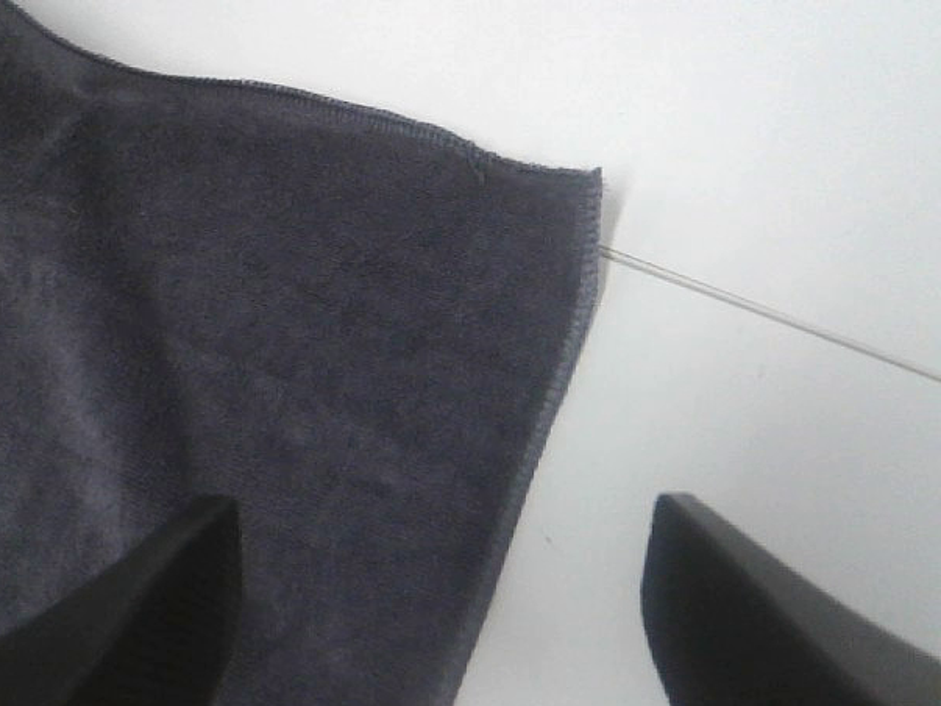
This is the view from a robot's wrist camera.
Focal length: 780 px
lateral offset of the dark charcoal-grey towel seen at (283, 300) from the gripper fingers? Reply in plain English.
That's 48 mm to the left.
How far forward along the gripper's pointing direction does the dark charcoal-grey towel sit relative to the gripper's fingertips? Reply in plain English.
Estimated 138 mm.
